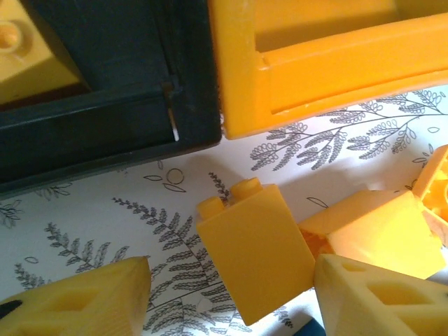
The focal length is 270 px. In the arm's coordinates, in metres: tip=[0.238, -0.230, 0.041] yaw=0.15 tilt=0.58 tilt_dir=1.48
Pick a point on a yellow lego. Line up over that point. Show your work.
Yellow lego: at (253, 249)
Spot straight below the gripper: (231, 268)
Error right in the image ≈ 0.008 m
Error up in the image ≈ 0.007 m
Image right, in the arm's axes = (cos(yaw), sin(yaw)) = (cos(0.15), sin(0.15)) = (0.989, 0.149)
Image up, in the arm's axes = (-sin(yaw), cos(yaw)) = (-0.149, 0.989)
Move = error right × image right + error up × image up = 0.008 × (0.989, 0.149) + 0.007 × (-0.149, 0.989) = (0.007, 0.008) m
New position = tip + move = (0.238, -0.230) + (0.007, 0.008) = (0.245, -0.222) m
Distance to move = √(0.007² + 0.008²) = 0.011 m
Lined up already (within 0.02 m)? 0.011 < 0.02, so yes
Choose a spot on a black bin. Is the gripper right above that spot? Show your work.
Black bin: at (105, 112)
Spot straight below the gripper: (231, 268)
Error right in the image ≈ -0.038 m
Error up in the image ≈ 0.049 m
Image right, in the arm's axes = (cos(yaw), sin(yaw)) = (cos(0.15), sin(0.15)) = (0.989, 0.149)
Image up, in the arm's axes = (-sin(yaw), cos(yaw)) = (-0.149, 0.989)
Move = error right × image right + error up × image up = -0.038 × (0.989, 0.149) + 0.049 × (-0.149, 0.989) = (-0.045, 0.043) m
New position = tip + move = (0.238, -0.230) + (-0.045, 0.043) = (0.193, -0.187) m
Distance to move = √((-0.045)² + 0.043²) = 0.062 m
Lined up (within 0.02 m)? 0.062 ≥ 0.02, so no
